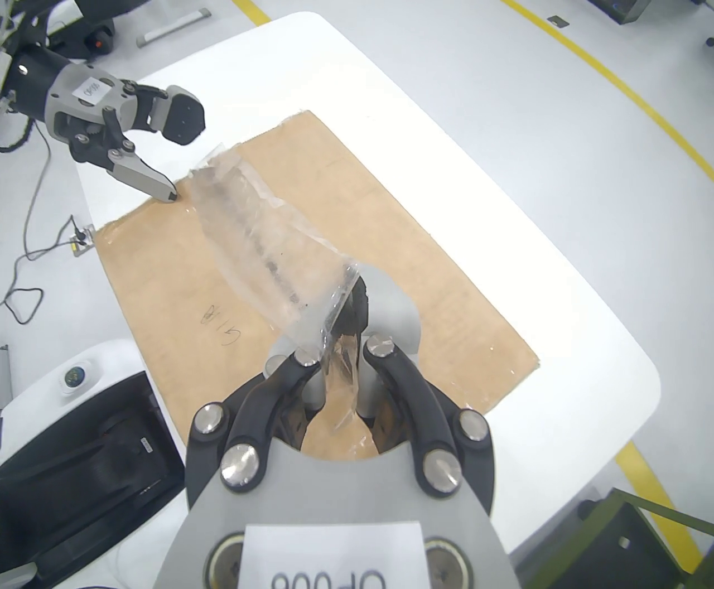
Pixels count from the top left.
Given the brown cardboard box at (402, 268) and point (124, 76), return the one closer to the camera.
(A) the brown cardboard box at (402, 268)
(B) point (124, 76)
(A)
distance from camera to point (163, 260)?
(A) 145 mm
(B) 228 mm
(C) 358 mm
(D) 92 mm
(B)
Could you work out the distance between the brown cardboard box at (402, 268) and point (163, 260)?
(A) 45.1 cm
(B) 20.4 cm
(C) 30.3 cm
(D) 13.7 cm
(B)
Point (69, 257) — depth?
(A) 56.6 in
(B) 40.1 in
(B)
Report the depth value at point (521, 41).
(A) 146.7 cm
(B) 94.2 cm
(A)
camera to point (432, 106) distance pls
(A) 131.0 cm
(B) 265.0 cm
(A)
